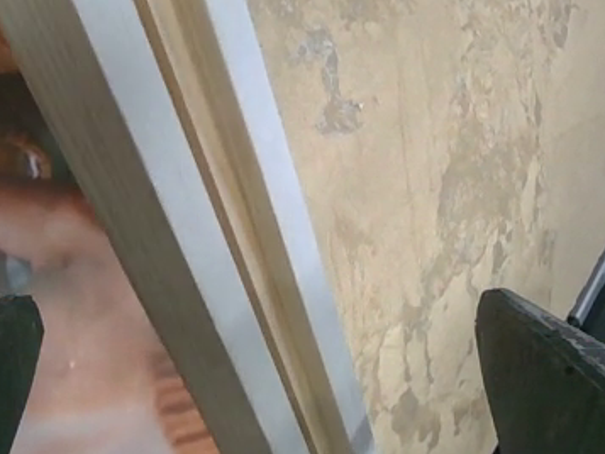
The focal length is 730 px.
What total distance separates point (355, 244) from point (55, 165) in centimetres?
17.0

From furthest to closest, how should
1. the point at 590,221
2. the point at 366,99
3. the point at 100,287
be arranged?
the point at 590,221, the point at 366,99, the point at 100,287

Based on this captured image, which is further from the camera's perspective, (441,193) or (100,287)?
(441,193)

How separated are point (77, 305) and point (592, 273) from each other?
0.439 meters

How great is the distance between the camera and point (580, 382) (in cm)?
10.1

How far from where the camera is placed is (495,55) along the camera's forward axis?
1.554ft

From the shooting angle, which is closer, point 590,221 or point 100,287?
point 100,287

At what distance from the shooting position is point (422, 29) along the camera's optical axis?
1.368 feet

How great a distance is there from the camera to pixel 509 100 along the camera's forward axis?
1.592ft

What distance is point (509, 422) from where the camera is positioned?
0.132 metres

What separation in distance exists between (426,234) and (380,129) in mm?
70

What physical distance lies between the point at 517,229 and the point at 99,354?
316 mm

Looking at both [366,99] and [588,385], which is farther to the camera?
[366,99]

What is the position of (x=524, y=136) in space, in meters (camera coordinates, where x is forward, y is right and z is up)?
(0.500, 0.153, 0.063)

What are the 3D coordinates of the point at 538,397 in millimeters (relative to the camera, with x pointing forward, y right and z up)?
(117, 37, -27)

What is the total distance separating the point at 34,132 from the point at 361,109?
183 mm

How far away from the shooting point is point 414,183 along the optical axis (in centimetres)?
41.2

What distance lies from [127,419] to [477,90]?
296 mm

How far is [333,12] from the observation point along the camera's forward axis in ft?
1.194

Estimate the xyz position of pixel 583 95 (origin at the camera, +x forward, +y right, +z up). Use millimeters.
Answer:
(562, 219, 102)

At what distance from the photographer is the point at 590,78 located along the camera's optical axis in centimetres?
57.2

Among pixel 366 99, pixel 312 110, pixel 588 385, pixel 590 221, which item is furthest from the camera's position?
pixel 590 221

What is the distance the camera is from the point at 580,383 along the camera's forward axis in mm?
100
